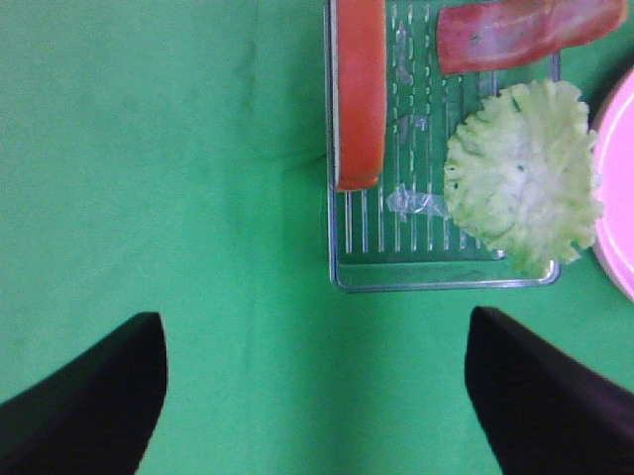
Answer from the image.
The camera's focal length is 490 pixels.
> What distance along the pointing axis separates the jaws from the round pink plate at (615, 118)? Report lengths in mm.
roughly 210 millimetres
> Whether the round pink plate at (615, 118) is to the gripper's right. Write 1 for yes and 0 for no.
1
